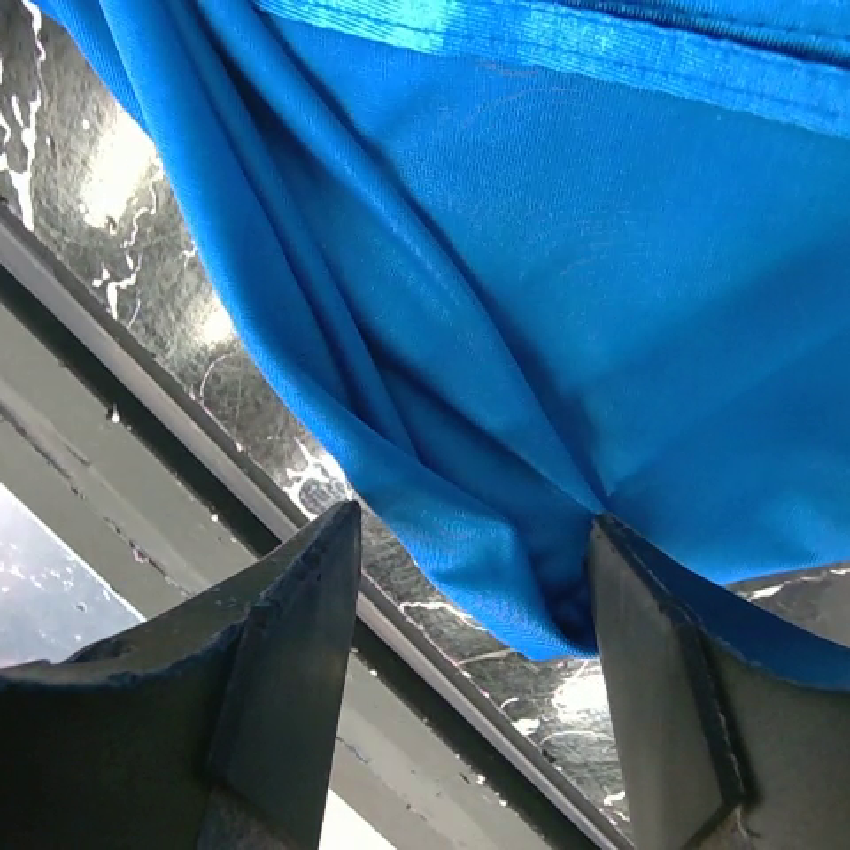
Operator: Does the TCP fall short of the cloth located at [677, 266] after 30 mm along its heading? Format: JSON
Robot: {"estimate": false}
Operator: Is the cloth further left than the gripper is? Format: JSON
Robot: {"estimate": false}
